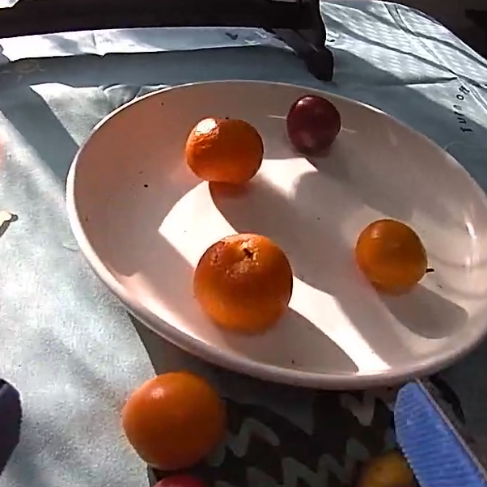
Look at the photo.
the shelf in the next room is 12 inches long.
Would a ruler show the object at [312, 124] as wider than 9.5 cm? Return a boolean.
false
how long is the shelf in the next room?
the shelf in the next room is 12 inches long.
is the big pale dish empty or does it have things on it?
it has things on it
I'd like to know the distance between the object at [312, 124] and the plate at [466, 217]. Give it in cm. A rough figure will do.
approx. 12 cm
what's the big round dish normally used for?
it's normally used for serving or holding food.
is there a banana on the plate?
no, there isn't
